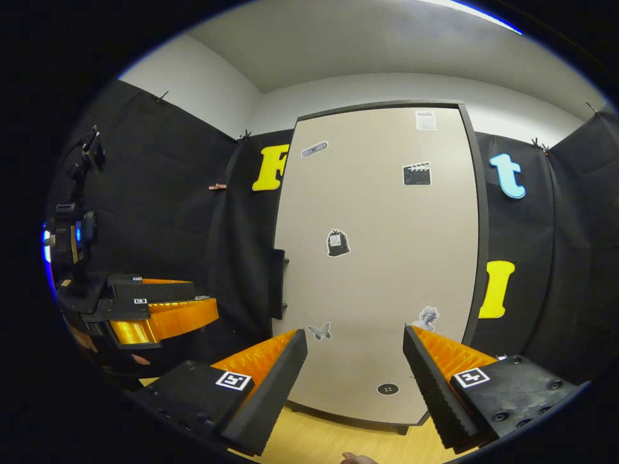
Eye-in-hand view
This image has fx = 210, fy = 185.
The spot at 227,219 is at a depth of 992 mm.
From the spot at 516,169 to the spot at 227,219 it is 1389 mm.
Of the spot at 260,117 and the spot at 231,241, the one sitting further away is the spot at 260,117.
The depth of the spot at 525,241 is 479 mm.
